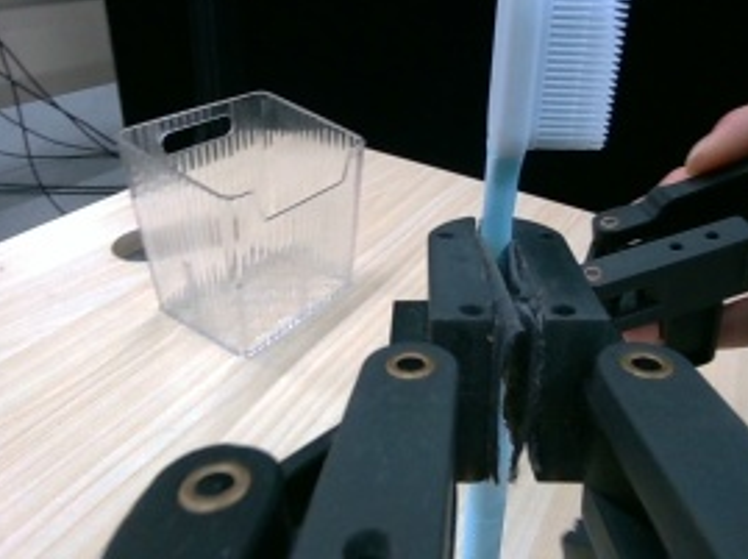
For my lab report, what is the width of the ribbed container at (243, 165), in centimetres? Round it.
12 centimetres.
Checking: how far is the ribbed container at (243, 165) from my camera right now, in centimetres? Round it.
39 centimetres.
